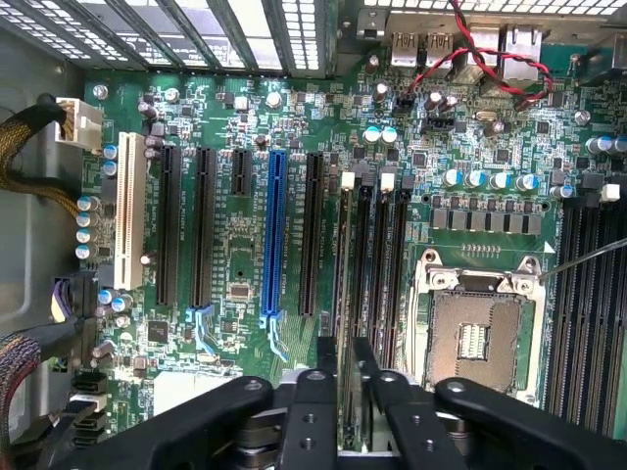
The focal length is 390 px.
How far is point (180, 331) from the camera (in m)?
0.226
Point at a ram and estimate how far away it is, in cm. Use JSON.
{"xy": [343, 275], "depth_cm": 21.9}
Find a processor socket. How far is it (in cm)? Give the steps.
Location: (480, 334)
Endpoints: (408, 320), (542, 331)
Apparent size = sqrt((542 - 408)^2 + (331 - 320)^2) = 134 px
Physical size: about 7.6 cm
Distance = focal length * physical size / apparent size = 390 * 7.6 / 134 = 22.1 cm
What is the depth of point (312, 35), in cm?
16.4
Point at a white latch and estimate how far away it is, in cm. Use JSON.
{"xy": [348, 180], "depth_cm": 19.9}
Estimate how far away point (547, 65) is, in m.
0.204
